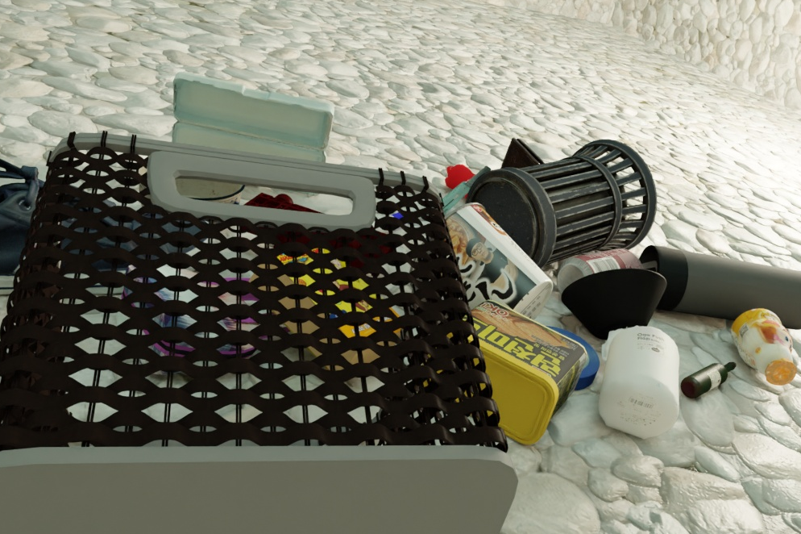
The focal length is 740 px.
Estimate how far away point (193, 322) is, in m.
0.662
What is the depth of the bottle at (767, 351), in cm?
89.9
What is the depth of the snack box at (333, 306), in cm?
70.7
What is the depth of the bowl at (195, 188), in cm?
85.3
